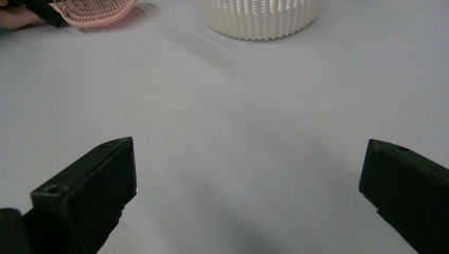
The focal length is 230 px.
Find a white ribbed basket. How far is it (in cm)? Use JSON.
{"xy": [248, 19], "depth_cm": 22.5}
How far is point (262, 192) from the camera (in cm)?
14.6
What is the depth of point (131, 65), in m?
0.255
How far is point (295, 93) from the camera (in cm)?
19.3
